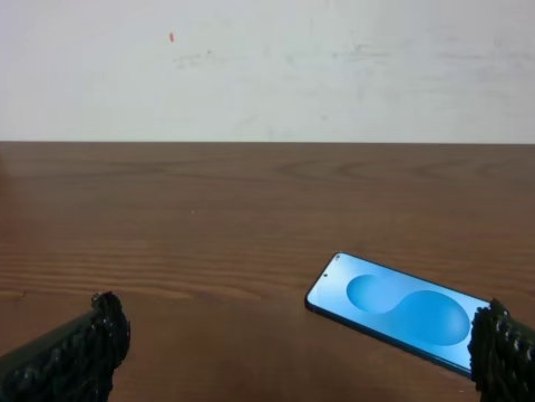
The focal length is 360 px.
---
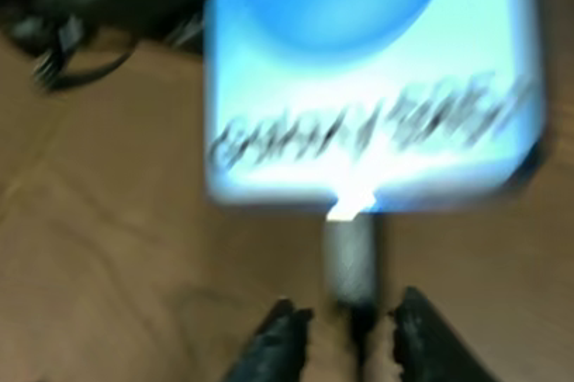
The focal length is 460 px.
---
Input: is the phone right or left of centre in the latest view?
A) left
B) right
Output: B) right
